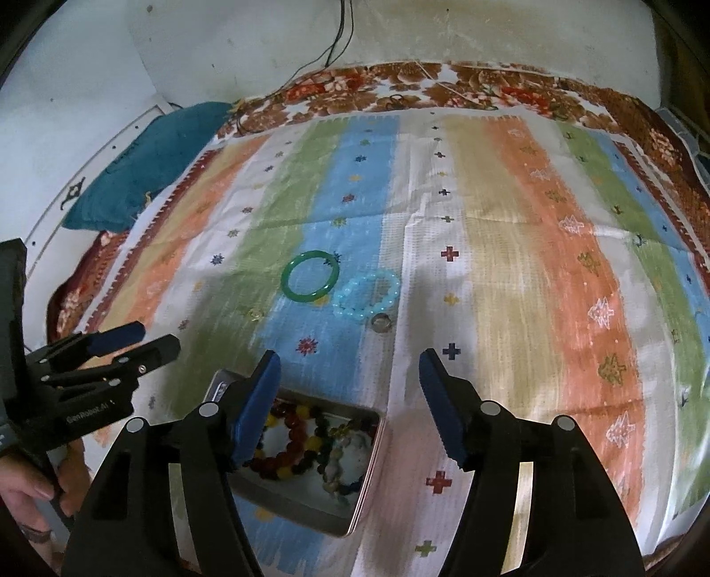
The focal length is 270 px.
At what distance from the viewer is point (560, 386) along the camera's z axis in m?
0.187

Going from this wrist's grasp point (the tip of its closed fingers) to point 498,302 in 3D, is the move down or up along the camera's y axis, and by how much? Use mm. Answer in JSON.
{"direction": "up", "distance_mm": 24}

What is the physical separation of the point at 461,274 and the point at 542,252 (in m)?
0.112

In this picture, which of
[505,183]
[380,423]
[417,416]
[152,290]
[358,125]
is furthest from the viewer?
[358,125]

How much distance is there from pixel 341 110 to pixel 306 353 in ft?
2.157

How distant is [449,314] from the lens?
25.4 cm

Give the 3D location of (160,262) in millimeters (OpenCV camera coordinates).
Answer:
(-361, -52, 416)

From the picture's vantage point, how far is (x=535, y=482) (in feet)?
0.173

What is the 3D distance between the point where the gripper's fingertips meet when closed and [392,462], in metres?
0.121

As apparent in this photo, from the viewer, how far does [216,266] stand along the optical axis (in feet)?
1.218

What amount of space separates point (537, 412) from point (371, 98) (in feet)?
2.584

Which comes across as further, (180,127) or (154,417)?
(180,127)

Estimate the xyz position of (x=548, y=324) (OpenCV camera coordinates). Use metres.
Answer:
(0.195, 0.034, 0.223)

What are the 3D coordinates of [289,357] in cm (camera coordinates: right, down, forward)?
(-6.5, 6.8, 26.8)

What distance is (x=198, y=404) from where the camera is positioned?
0.245 metres

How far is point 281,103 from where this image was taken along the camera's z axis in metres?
0.729

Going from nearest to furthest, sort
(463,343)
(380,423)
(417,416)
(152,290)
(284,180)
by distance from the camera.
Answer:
(380,423) → (417,416) → (463,343) → (152,290) → (284,180)

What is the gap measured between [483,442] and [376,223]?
0.310 meters

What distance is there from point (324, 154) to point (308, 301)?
1.099 ft

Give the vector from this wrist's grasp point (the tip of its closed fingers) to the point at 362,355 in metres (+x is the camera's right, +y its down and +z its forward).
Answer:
(0.006, 0.025, 0.124)

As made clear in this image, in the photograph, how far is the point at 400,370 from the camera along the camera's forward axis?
23.6 centimetres

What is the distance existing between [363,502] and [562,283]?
28.8cm

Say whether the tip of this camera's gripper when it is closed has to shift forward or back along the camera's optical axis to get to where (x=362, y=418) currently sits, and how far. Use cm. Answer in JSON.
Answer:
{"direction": "forward", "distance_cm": 6.8}

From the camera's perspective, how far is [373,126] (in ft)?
1.719

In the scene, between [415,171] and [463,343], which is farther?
[415,171]

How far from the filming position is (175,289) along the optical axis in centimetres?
36.2

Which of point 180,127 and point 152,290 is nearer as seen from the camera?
point 152,290
